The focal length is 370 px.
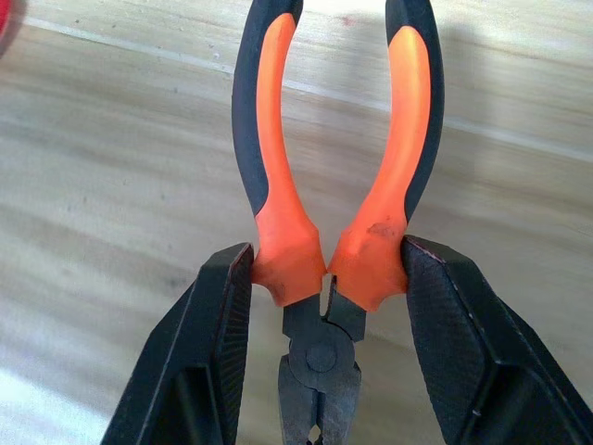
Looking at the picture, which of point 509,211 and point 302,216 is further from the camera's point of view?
point 509,211

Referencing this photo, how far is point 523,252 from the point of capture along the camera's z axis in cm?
11.9

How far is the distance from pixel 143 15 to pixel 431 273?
6.34 inches

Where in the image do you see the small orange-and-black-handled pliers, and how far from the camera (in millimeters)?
(290,248), 89 millimeters

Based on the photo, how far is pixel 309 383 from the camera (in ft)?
0.298

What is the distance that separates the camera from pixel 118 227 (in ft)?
0.462

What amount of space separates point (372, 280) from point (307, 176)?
5.6cm

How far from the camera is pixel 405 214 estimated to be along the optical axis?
89 mm

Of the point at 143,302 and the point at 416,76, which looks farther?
the point at 143,302

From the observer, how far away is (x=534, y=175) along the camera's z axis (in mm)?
123

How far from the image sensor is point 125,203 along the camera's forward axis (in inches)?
5.60

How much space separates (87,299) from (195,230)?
0.161 ft

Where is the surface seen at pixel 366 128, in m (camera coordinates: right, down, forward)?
(0.028, -0.035, 0.136)

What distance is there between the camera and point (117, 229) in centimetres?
14.1

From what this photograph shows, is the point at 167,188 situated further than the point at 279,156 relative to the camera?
Yes

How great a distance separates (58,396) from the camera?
130mm

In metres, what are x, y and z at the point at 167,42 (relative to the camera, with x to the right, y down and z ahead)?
(-0.053, -0.077, 0.154)
